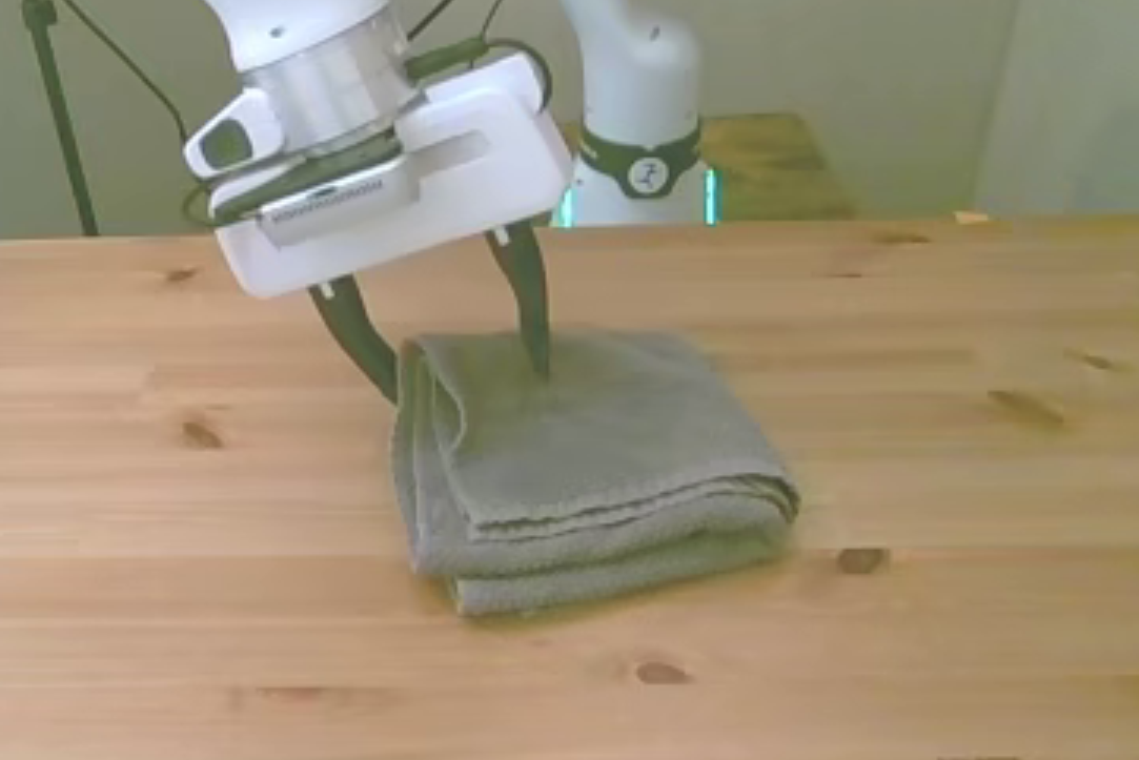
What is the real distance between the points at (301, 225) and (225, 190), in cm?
4.5
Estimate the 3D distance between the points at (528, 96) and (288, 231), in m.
0.15
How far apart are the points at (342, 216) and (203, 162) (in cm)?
7.9
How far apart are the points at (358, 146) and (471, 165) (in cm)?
5.9
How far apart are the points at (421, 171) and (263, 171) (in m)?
0.08
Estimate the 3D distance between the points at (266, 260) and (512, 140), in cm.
16.0
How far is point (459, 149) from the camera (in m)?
0.65
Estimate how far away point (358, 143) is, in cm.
64.5
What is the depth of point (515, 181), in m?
0.64
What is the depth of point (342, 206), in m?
0.67
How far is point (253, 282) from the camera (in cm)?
70.7
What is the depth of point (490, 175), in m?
0.65
